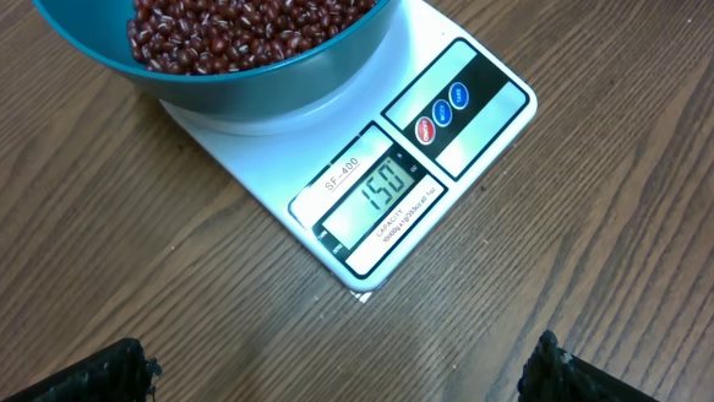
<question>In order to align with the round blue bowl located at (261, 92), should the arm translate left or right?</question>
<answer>Left</answer>
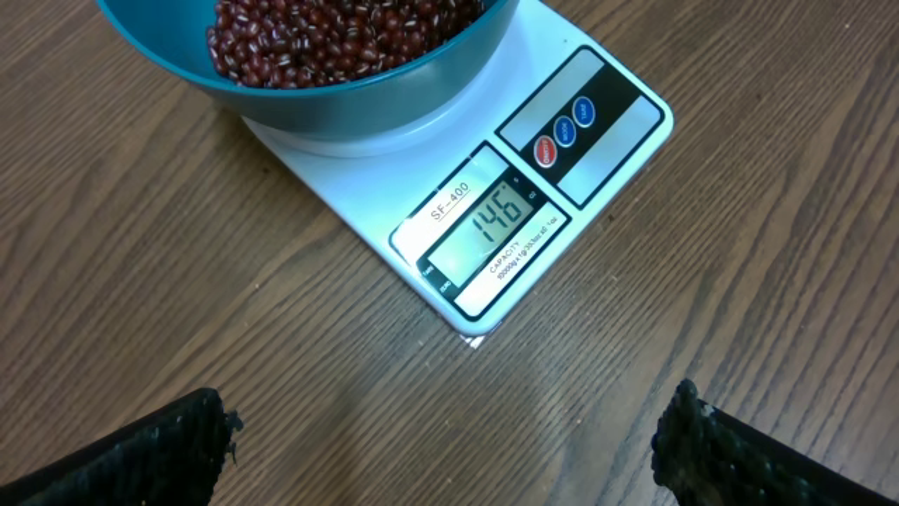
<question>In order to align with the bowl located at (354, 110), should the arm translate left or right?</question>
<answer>Left</answer>
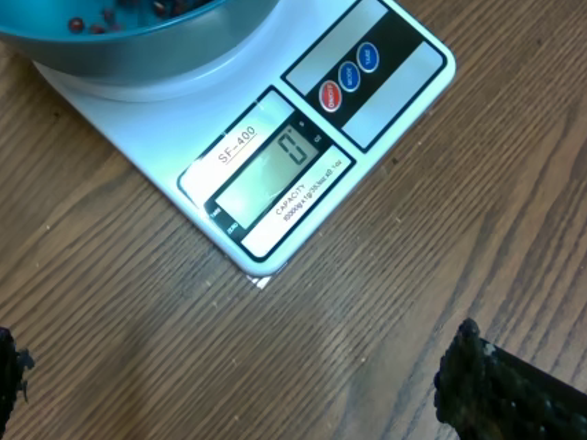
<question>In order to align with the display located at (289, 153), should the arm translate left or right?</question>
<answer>Right</answer>
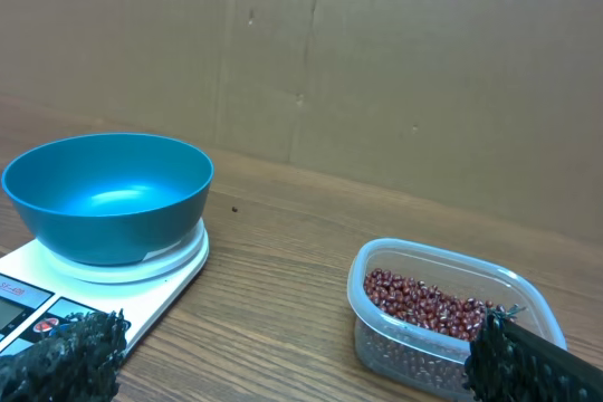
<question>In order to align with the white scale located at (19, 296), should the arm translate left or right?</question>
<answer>Left</answer>
